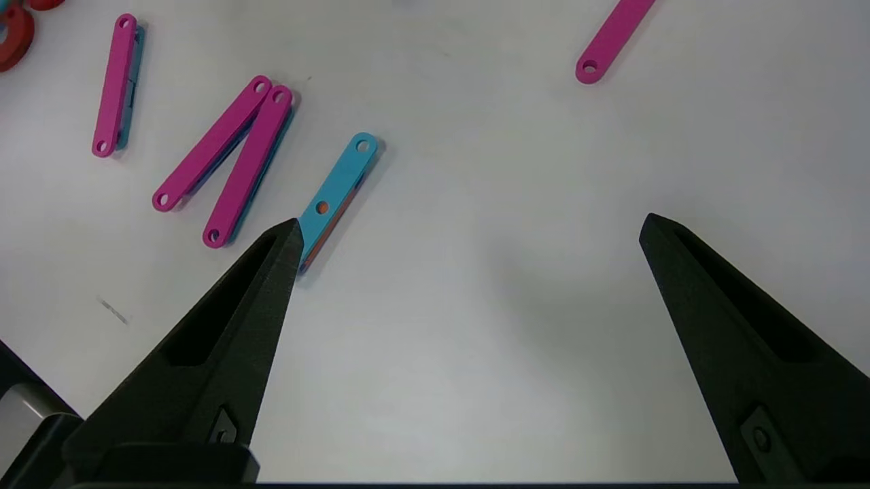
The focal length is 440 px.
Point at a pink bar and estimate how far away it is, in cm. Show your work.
Pixel: (270, 119)
Endpoints: (211, 246), (285, 87)
Size in the image = sqrt((285 - 211)^2 + (246 - 87)^2) = 175 px
Real size: about 12.8 cm
Distance = focal length * real size / size in the image = 440 * 12.8 / 175 = 32.2 cm
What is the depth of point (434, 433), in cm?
26.4
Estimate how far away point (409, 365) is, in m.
0.275
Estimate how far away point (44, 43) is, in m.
0.410
